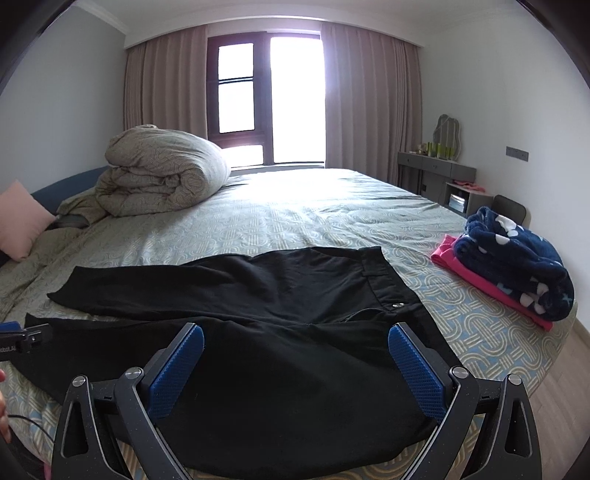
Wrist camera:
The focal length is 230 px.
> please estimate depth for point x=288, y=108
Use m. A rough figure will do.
2.5 meters
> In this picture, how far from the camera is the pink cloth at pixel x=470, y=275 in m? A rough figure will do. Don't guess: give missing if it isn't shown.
0.3 meters
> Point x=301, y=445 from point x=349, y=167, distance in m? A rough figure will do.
3.1 meters
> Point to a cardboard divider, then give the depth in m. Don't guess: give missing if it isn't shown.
missing
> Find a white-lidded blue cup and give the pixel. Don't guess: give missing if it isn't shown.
missing
